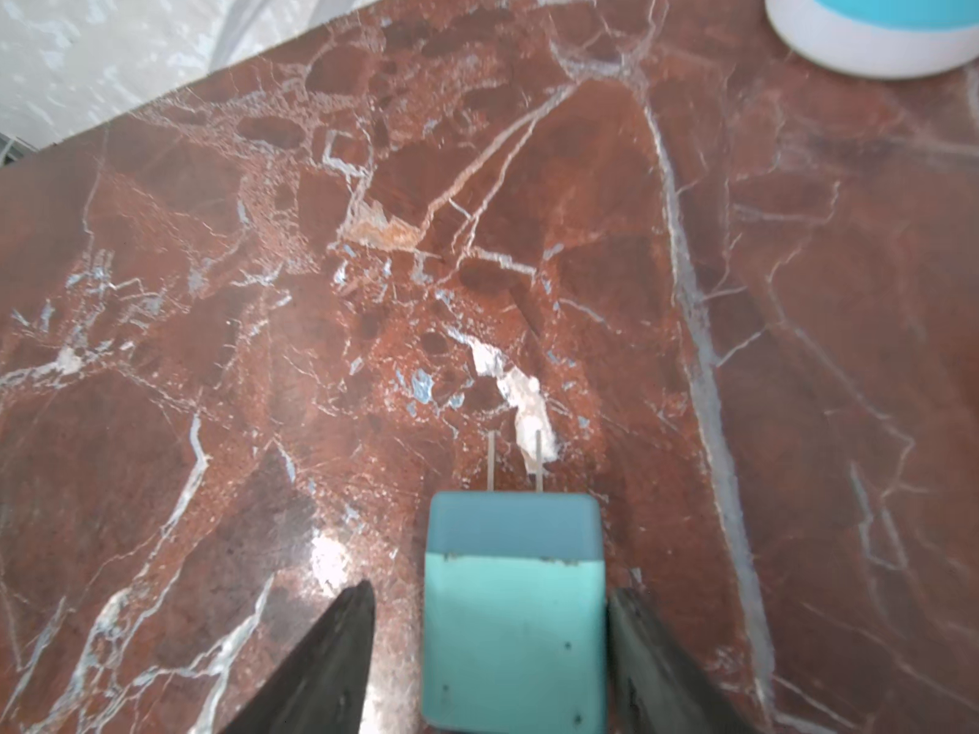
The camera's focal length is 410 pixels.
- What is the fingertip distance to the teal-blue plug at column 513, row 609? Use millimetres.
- Roughly 9 millimetres.
